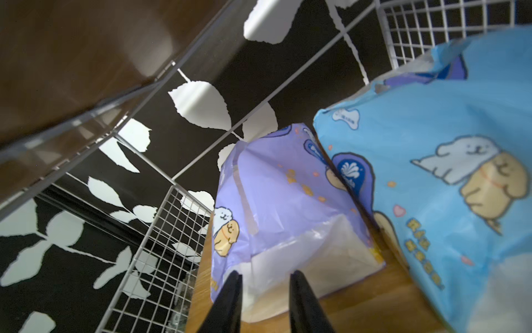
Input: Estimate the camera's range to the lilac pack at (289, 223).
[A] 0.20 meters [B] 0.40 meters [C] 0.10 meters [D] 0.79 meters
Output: [C]
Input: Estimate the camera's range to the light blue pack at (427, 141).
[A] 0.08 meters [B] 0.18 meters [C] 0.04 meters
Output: [A]
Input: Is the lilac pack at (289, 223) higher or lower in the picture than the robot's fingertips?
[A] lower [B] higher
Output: [B]
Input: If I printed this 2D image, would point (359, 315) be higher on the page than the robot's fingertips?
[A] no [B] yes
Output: [A]
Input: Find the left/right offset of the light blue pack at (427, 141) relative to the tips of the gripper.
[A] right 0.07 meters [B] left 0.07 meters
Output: [A]
